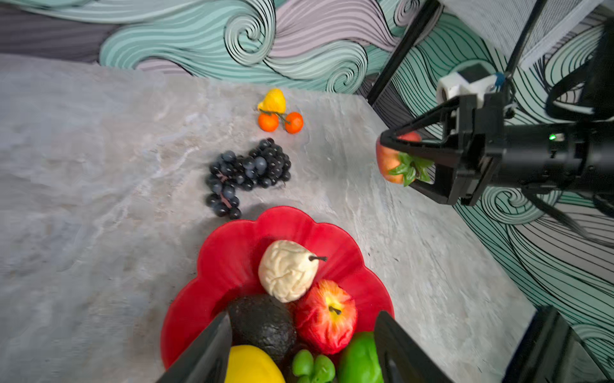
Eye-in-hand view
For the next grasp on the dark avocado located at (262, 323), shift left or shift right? Left
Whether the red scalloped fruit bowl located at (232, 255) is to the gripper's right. No
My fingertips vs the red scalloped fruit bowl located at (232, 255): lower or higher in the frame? Lower
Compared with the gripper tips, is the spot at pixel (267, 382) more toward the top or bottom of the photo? Bottom
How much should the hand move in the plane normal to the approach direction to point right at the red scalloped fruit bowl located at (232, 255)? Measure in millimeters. Left: 84 mm and down: 89 mm
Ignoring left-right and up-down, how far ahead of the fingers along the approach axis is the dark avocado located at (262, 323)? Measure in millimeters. 72 mm
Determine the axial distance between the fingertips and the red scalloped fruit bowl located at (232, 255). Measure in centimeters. 13.7 cm
